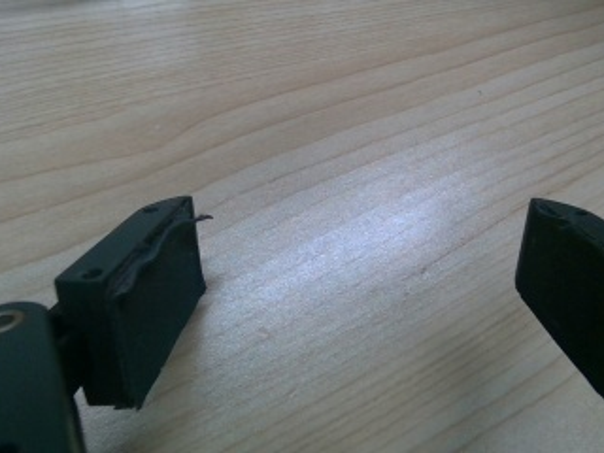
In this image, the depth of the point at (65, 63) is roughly 13.8 centimetres.
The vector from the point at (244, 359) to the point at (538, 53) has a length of 17.9 centimetres.
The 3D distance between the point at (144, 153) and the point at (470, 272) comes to 10.5 centimetres.
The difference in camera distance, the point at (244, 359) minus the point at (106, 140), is -2.4 centimetres.
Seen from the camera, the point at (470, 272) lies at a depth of 12.1 centimetres.
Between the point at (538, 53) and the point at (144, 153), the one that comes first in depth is the point at (144, 153).
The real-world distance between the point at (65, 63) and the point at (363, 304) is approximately 12.3 centimetres.
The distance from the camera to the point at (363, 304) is 11.3 centimetres.
